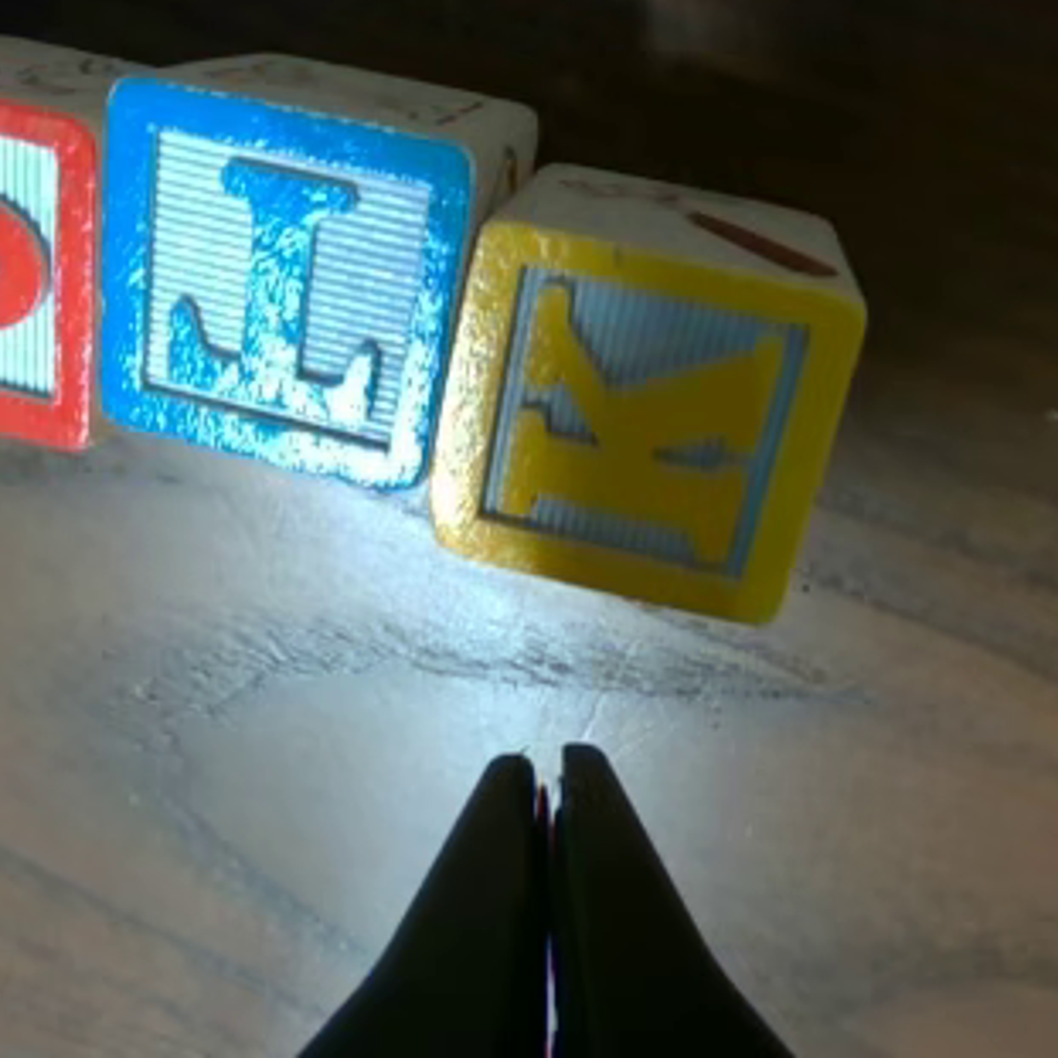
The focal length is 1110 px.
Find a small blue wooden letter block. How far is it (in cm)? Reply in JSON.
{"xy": [307, 175], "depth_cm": 8.4}
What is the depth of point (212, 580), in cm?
13.5
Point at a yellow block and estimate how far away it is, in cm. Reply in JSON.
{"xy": [631, 491], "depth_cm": 8.8}
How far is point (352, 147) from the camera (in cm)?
8.2
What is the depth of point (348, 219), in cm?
8.4
